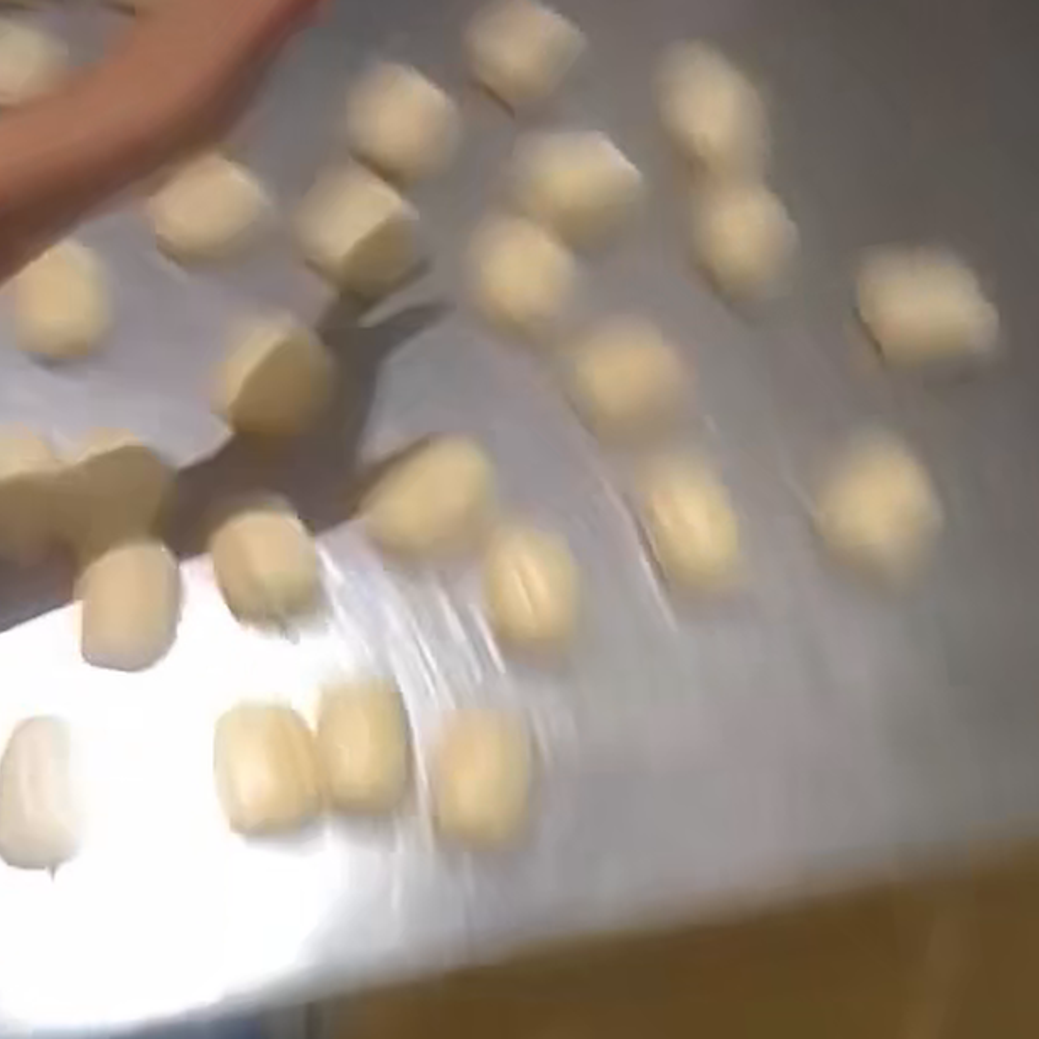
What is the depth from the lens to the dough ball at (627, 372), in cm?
65.2
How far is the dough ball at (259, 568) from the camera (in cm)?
60.8
